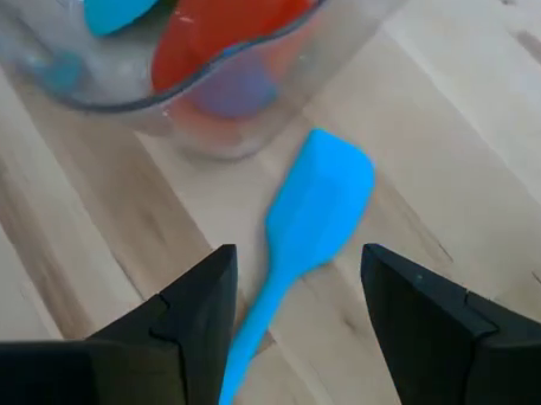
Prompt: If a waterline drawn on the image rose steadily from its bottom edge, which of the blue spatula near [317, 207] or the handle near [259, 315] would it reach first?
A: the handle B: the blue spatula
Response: A

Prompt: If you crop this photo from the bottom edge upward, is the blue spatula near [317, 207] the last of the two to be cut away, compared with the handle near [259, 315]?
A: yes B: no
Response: A

